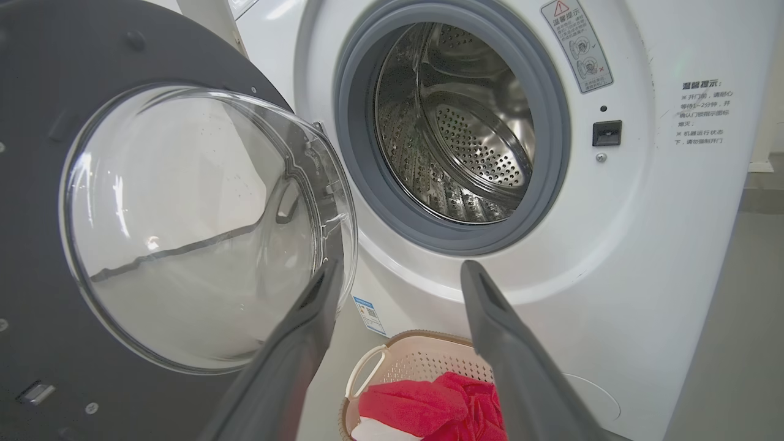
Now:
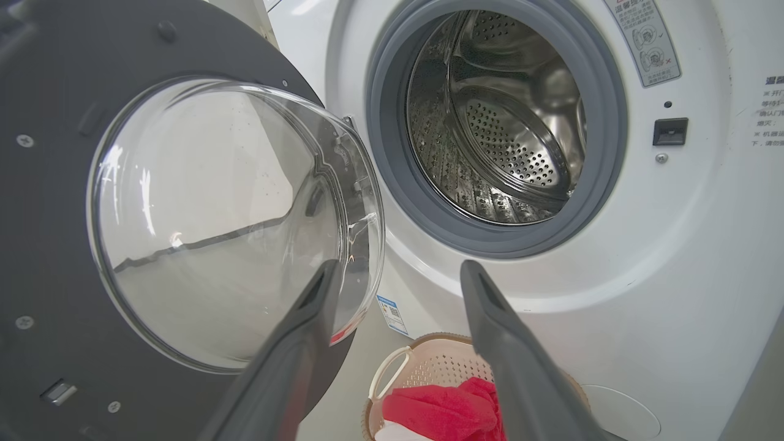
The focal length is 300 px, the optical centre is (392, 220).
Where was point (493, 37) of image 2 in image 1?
[458, 44]
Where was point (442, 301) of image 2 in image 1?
[416, 299]
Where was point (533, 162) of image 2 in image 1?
[500, 163]
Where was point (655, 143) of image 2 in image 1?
[595, 144]
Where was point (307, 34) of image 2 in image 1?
[275, 42]
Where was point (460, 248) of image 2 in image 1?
[429, 247]
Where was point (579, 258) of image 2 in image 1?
[537, 252]
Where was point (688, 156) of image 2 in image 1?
[623, 155]
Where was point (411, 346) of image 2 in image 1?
[387, 345]
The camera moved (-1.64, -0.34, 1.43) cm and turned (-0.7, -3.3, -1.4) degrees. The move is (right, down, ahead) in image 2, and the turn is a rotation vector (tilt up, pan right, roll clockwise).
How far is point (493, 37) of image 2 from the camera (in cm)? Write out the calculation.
Same point in image 1: (458, 44)
Lens distortion: small
Without the rotation = (458, 44) rotated by (0.7, 3.3, 1.4) degrees = (481, 38)
Shift in x = 481 − 493 = -12 px
Pixels from centre = 481 − 392 = 89 px
Depth = (focal length × move right − pixels from centre × move ahead) / shift = (300 × (-1.64) − 89 × 1.43) / (-12) = (-492 − 127.27) / (-12) = -619.27 / (-12) = 51.6 cm
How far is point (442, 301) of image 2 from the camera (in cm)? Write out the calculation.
Same point in image 1: (416, 299)
Lens distortion: small
Without the rotation = (416, 299) rotated by (0.7, 3.3, 1.4) degrees = (431, 296)
Shift in x = 431 − 442 = -11 px
Pixels from centre = 431 − 392 = 39 px
Depth = (focal length × move right − pixels from centre × move ahead) / shift = (300 × (-1.64) − 39 × 1.43) / (-11) = (-492 − 55.77) / (-11) = -547.77 / (-11) = 49.8 cm
